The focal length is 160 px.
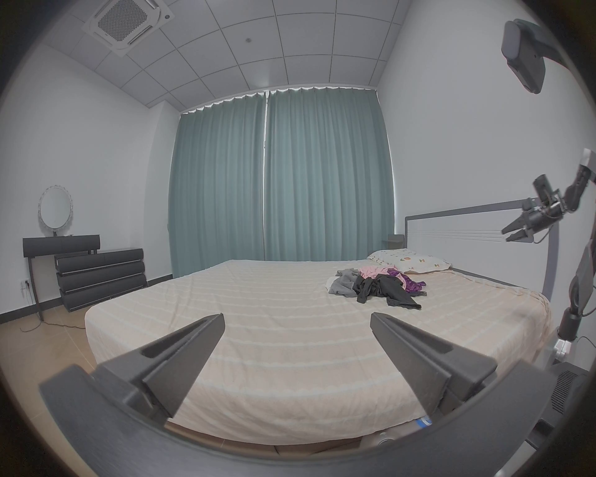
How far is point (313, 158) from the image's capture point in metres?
1.933

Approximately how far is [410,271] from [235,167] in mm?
2300

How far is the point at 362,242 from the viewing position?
1.958 meters

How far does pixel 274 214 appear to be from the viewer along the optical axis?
2.010 metres

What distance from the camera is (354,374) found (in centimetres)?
27.2

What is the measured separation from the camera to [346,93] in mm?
1825

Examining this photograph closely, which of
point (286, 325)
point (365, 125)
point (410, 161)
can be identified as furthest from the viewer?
point (365, 125)

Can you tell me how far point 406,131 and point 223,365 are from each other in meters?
2.277

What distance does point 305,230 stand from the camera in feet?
6.550

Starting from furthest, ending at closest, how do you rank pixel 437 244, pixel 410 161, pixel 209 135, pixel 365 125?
1. pixel 209 135
2. pixel 365 125
3. pixel 410 161
4. pixel 437 244

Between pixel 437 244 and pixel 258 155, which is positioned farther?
pixel 258 155

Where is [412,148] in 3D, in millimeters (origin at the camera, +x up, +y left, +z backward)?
(932, -1202, -1317)

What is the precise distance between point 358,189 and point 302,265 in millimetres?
1223

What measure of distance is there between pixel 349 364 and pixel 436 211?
1.418m

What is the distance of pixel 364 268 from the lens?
34.35 inches

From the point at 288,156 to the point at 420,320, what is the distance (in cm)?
210.2

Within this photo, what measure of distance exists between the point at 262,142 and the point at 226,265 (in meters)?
1.664

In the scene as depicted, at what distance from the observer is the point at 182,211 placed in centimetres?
214.6

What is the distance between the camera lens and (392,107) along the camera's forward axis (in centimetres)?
150.0

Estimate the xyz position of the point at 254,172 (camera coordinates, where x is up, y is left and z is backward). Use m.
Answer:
(0.869, 0.574, -2.006)

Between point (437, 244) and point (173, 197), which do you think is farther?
point (173, 197)

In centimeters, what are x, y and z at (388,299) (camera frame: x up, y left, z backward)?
(-26.0, -39.1, -60.6)

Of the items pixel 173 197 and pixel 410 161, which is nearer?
pixel 410 161
